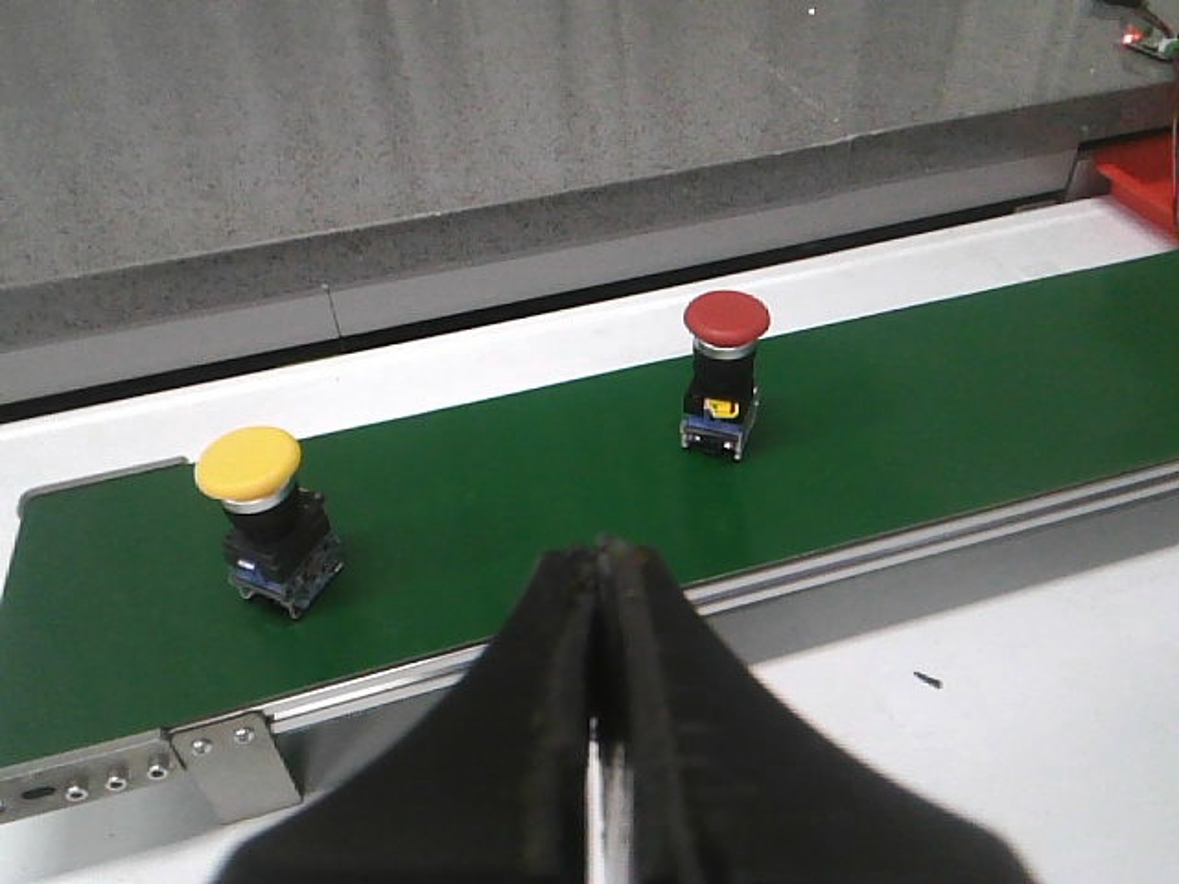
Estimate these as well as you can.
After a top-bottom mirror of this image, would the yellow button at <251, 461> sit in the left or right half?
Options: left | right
left
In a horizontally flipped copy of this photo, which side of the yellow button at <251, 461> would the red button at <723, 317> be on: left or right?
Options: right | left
left
